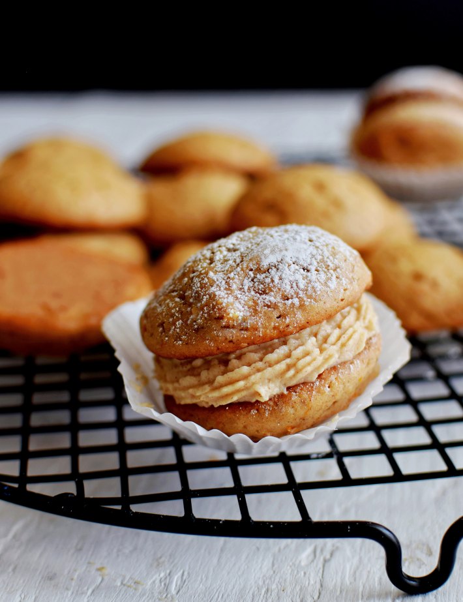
Question: how long the cream cheese filling at 270,361 is? (Unit: m) No need to be exact.
Answer: My estimate is 0.06 meters.

Question: Is the stacked cookie at 263,332 small enough across to fit a 0.1 meters opening?
Answer: Yes.

Question: Okay, and how long is the top cookie half at 253,291? (Unit: m) No need to be exact.
Answer: 0.06 meters or so.

Question: Estimate how far from the lens the top cookie half at 253,291 is. (Unit: m) No need to be exact.
Answer: It's roughly 0.27 meters from the lens.

